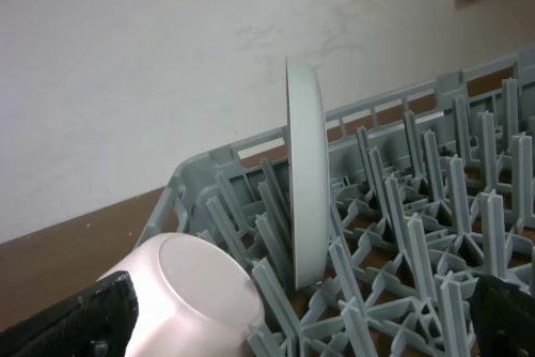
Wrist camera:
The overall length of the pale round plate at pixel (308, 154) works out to 14 cm.
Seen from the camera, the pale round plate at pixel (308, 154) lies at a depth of 20 cm.
